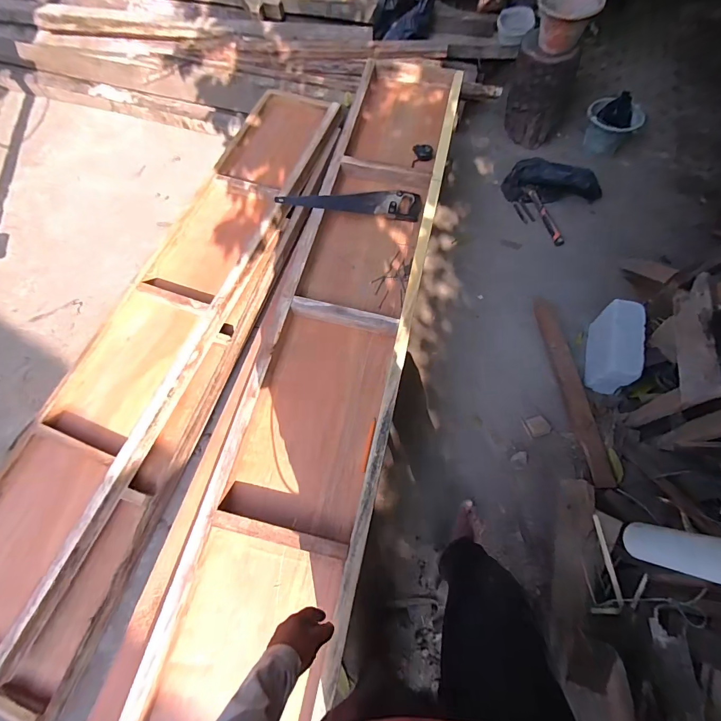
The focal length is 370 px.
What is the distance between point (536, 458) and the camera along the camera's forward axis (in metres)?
1.232

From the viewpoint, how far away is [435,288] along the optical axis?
1579 mm

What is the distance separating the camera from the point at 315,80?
189.1 centimetres

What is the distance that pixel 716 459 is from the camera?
0.981 metres

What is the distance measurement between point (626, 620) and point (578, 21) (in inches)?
80.75

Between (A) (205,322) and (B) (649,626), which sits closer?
(B) (649,626)

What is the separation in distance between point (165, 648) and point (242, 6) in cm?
292.0

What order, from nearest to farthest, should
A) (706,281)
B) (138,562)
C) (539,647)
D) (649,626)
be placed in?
1. (539,647)
2. (649,626)
3. (706,281)
4. (138,562)

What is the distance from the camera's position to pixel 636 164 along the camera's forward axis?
1.770 meters

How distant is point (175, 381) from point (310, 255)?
64.6 centimetres

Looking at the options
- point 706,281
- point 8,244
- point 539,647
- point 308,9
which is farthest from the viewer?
point 308,9

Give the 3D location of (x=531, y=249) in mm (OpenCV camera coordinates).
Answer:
(758, -493, 1632)

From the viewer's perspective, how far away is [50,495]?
1.236m

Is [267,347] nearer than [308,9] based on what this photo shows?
Yes

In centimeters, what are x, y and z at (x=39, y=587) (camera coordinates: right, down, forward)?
(-91.4, 64.8, 105.0)

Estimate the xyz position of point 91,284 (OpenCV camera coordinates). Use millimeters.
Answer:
(-1191, -339, 1634)

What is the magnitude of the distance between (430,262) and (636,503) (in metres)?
1.097

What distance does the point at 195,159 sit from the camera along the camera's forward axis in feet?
6.309

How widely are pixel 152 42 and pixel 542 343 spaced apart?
2640 mm

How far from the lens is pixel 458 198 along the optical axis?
1.773 metres

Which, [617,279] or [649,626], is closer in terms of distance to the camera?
[649,626]

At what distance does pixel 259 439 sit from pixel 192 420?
1.515 feet

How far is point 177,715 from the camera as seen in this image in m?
0.763
